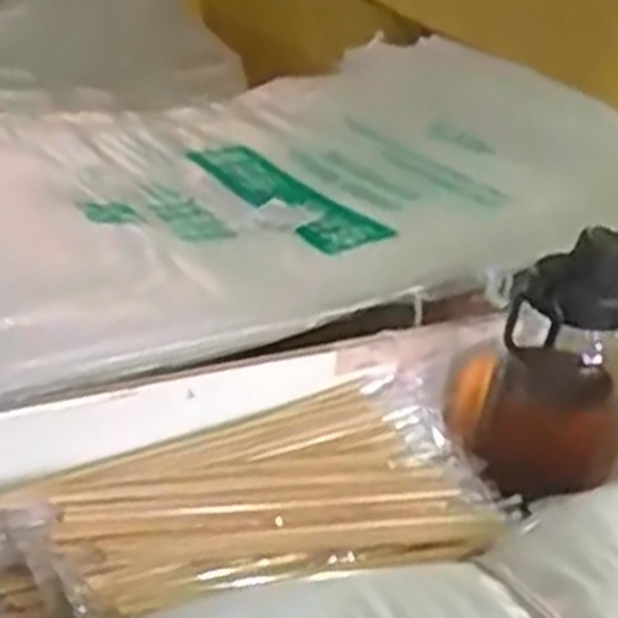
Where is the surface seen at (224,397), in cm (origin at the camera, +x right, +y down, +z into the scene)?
(-5.5, 5.7, 67.7)

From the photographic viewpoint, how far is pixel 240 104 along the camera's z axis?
1100 millimetres

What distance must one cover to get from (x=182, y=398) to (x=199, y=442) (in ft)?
0.098

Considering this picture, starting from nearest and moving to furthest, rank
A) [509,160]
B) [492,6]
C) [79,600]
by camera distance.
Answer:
[79,600]
[509,160]
[492,6]

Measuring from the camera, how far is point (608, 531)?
598mm

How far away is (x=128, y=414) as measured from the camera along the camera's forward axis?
25.33 inches

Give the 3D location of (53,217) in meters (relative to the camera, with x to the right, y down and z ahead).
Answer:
(-0.200, -0.071, 0.821)

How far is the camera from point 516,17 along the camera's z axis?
1686 mm

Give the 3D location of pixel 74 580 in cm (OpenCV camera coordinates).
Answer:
(-12.3, 14.3, 53.8)

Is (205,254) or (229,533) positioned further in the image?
(205,254)

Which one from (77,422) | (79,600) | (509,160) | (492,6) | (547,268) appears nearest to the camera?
(79,600)

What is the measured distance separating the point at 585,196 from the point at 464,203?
0.305ft

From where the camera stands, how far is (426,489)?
25.48 inches

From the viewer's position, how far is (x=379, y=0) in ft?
5.753

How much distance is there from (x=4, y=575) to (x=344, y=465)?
21.7cm

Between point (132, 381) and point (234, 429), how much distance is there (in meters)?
0.077

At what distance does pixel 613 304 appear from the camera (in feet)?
2.208

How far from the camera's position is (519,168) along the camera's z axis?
0.914 metres

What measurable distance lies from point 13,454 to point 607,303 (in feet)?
1.240

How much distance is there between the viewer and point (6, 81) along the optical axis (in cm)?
154.9

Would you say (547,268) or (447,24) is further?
(447,24)

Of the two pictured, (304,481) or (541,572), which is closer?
(541,572)

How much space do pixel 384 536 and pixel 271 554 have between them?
7.0 centimetres
